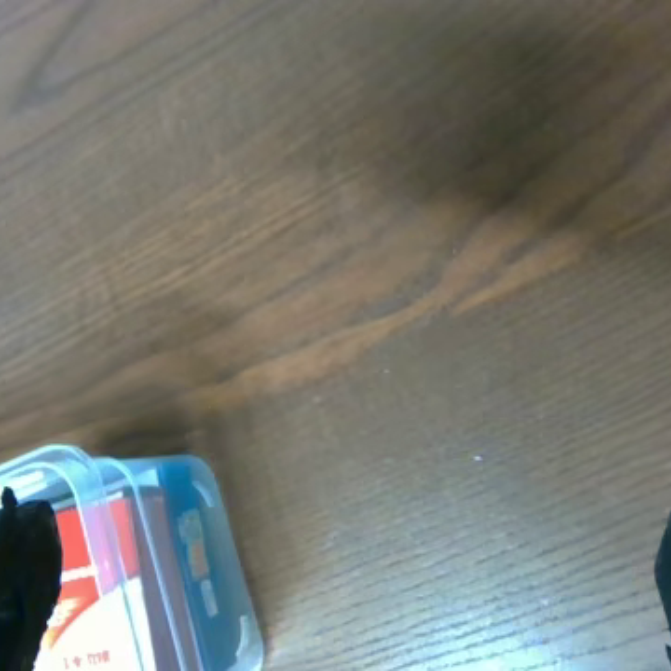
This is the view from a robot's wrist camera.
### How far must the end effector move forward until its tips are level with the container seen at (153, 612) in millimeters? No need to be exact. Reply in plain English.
The fingertips would draw level with the container after a forward move of 104 millimetres.

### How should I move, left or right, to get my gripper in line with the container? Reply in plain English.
For alignment with the container, the direction of travel is left.

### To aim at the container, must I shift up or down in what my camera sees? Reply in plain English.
Aiming the end effector at the container requires, in the camera image, a move down.

